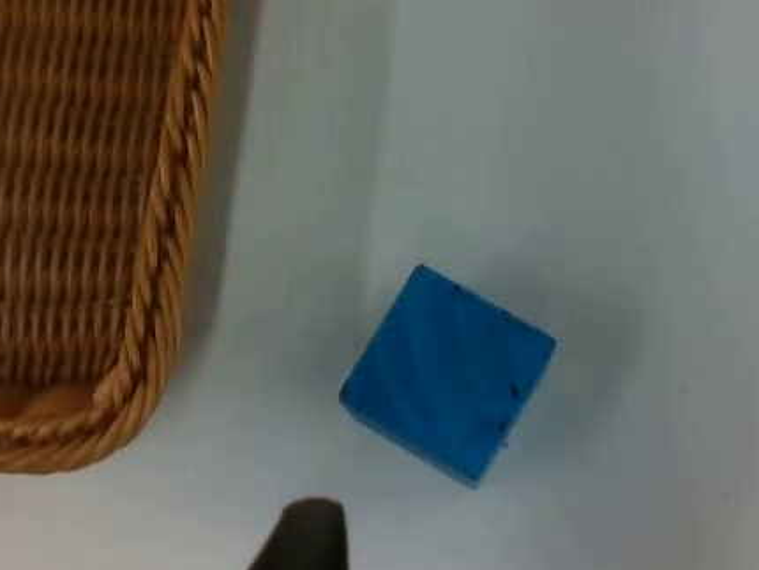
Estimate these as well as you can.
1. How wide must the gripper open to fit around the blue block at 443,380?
It's about 0.050 m across.
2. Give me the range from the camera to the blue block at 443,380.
Somewhere near 0.324 m.
